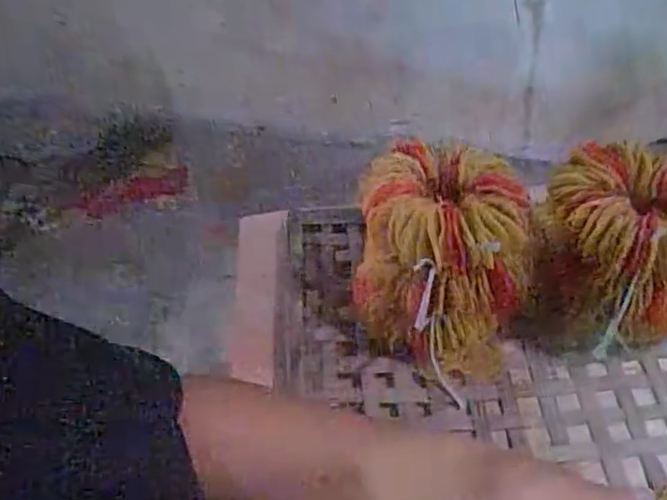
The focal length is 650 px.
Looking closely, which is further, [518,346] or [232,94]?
[232,94]

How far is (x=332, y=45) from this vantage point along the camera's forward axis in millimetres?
1794

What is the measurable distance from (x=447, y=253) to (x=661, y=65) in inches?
52.20

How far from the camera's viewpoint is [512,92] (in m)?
1.773

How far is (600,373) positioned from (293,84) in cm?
143.7

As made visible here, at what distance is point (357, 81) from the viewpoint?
73.93 inches

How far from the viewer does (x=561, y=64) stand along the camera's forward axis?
1.652 m

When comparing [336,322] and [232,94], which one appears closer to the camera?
[336,322]

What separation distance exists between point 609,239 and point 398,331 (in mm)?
247

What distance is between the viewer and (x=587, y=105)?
1.739m

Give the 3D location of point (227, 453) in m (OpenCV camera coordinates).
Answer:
(-0.062, 0.127, 0.422)

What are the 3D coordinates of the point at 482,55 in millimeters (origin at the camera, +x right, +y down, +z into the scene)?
(407, -519, 1688)

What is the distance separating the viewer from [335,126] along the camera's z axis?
6.603 ft

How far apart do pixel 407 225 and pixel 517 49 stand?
3.930 ft

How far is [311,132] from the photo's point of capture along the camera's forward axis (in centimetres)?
203.9

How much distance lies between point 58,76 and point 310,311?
1386 mm

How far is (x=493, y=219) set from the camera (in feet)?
2.006

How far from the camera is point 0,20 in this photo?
1.778m

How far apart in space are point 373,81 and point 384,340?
1.285 meters

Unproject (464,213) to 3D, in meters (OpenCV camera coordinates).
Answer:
(0.132, -0.036, 0.622)
